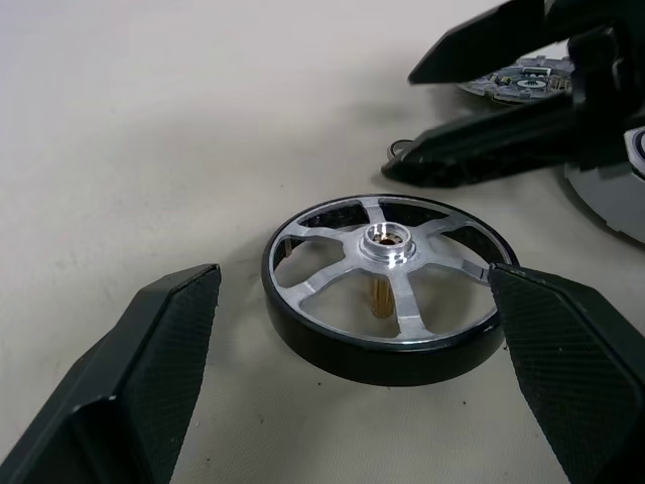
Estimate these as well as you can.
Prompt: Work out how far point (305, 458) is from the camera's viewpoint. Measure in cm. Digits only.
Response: 11.0

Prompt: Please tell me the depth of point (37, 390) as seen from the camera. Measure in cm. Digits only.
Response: 11.8

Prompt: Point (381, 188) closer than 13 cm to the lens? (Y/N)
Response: N

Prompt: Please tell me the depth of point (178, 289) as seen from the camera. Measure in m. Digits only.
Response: 0.078

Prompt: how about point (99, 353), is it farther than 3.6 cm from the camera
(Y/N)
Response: Y

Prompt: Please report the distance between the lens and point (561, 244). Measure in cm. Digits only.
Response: 16.8

